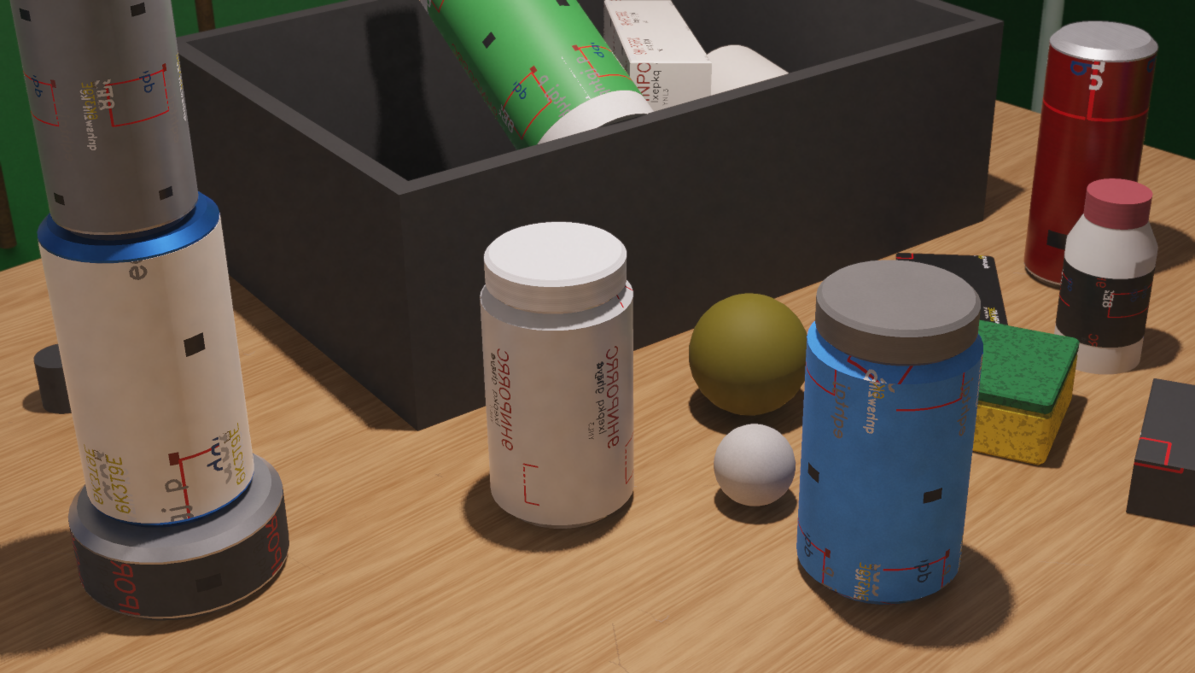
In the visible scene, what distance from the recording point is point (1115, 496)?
0.724 meters

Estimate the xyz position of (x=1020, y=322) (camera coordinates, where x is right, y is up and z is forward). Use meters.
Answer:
(0.218, 0.007, 0.864)

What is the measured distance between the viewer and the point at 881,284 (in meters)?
0.631

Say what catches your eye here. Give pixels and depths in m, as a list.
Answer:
- box (657, 51): 0.879 m
- ball (754, 465): 0.701 m

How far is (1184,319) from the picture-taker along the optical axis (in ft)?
2.833

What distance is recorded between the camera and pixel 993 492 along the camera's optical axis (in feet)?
2.390

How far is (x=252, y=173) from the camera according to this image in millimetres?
854

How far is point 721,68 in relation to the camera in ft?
3.218

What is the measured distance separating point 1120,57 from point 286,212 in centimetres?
42.0

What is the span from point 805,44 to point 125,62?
559mm

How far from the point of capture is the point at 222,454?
650 millimetres

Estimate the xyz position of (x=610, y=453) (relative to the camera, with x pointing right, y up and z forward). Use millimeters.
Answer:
(5, -49, 694)

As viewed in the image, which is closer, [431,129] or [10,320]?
[10,320]

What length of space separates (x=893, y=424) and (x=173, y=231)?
27.1 centimetres

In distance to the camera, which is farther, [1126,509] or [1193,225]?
[1193,225]

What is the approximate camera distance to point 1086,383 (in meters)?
0.808

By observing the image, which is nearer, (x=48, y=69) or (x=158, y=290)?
(x=48, y=69)

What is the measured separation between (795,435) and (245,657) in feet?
0.895
